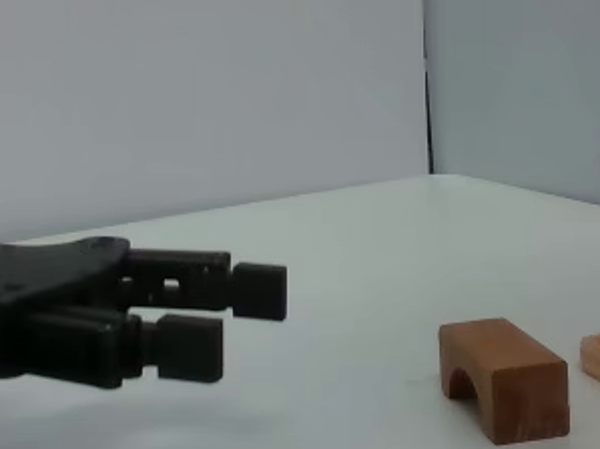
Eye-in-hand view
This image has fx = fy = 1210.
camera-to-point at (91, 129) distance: 87 cm
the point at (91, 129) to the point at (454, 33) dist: 29 cm
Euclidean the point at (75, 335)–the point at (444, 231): 46 cm
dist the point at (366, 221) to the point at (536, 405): 41 cm
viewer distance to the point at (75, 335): 38 cm
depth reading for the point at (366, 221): 85 cm
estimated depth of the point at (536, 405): 45 cm
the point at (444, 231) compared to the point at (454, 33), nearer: the point at (444, 231)
